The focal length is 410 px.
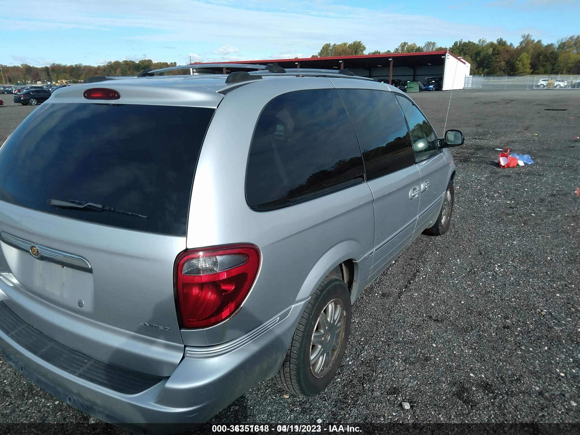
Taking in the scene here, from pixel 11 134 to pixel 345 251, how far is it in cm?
215

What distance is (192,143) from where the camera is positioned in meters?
1.80

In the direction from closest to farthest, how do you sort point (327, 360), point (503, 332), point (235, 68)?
point (327, 360) < point (503, 332) < point (235, 68)

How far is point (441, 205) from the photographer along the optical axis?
4.80 meters

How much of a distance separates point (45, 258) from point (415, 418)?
7.19 ft

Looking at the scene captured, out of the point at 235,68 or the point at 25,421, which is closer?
the point at 25,421

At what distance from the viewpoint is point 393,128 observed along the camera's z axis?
3.39 m

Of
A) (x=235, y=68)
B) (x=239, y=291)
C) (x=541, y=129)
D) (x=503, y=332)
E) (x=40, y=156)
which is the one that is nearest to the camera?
(x=239, y=291)

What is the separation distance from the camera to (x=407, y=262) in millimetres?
4539

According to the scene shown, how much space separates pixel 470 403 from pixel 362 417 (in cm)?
67

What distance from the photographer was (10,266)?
2.19m

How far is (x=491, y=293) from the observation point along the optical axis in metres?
3.81

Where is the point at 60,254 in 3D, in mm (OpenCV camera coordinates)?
(-1068, 173, 1896)

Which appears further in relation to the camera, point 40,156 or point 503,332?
point 503,332

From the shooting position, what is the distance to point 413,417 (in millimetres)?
2387

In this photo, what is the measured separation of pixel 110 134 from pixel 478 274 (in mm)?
3739

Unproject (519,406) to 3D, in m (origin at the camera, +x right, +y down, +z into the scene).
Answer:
(1.39, 1.14, 2.45)

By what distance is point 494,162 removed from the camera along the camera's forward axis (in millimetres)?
9523

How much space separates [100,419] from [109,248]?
3.19 feet

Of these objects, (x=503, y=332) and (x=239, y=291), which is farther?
(x=503, y=332)

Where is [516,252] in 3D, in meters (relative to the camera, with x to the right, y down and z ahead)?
(2.61, 0.41, 4.68)

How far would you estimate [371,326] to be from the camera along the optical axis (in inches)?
131

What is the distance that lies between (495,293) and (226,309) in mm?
3007
